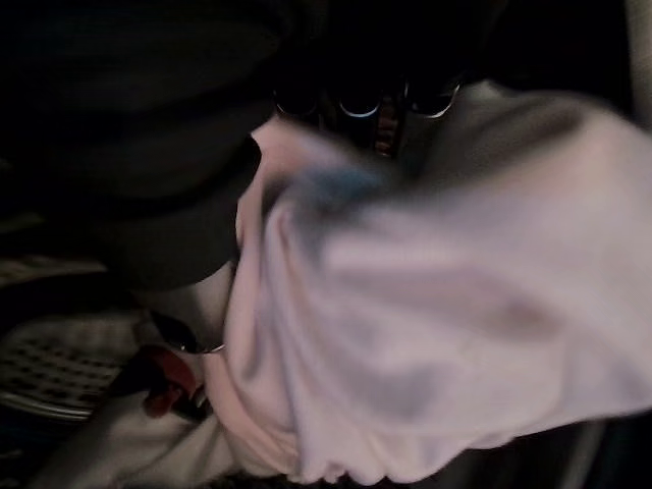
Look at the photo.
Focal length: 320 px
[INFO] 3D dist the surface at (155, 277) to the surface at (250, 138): 44mm.
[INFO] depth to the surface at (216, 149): 66mm.
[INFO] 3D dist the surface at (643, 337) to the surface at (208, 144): 113mm.
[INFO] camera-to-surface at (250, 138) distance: 75mm.
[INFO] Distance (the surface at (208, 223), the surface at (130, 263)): 23mm.
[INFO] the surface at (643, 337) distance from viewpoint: 79mm.
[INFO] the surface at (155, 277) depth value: 85mm.
